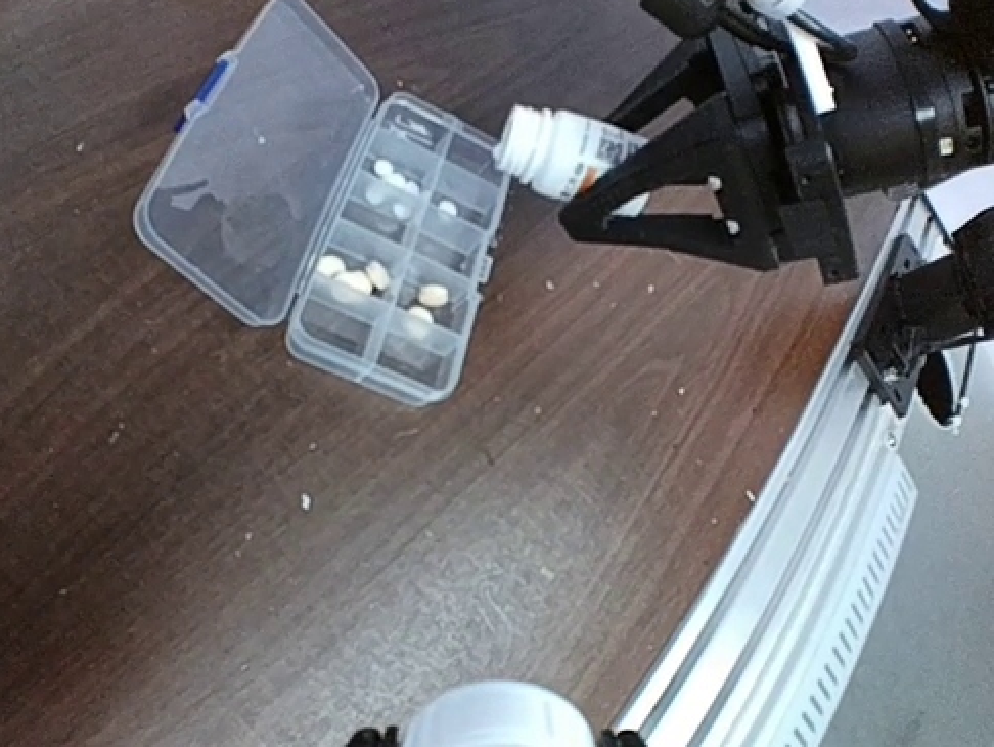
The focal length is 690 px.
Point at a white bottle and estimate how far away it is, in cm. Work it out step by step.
Location: (559, 152)
Edge pixels: (503, 132), (607, 171)
Size in pixels = √((607 − 503)² + (171 − 132)²) = 111 px
Actual size ≈ 4.0 cm
Depth = focal length × actual size ÷ size in pixels = 690 × 4.0 ÷ 111 = 24.9 cm
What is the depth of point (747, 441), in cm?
35.2
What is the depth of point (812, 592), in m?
0.349
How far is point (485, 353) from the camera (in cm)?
28.5
